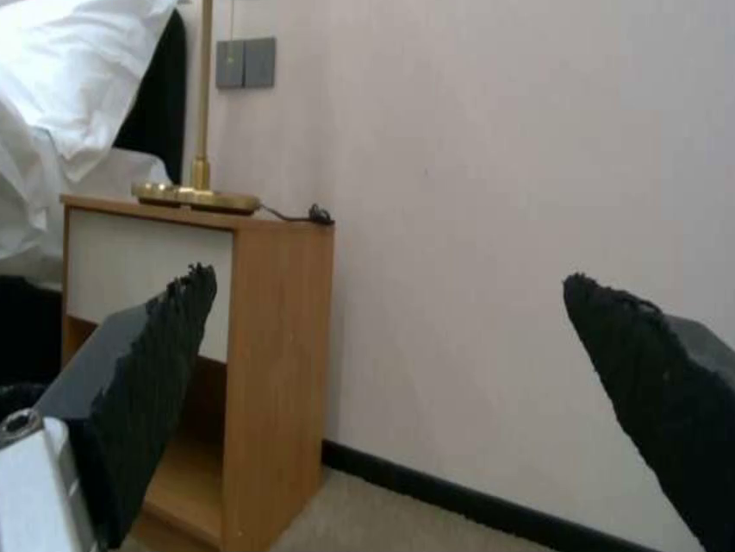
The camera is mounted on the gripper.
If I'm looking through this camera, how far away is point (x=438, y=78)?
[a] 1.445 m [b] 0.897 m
[b]
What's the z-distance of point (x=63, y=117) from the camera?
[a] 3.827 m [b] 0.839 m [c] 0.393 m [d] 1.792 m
[b]
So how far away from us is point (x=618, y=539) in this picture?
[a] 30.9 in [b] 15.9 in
[a]
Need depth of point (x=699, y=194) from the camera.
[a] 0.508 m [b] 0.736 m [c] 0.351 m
[b]
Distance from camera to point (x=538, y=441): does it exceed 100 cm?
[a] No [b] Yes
[a]
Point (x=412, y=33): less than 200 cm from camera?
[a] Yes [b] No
[a]
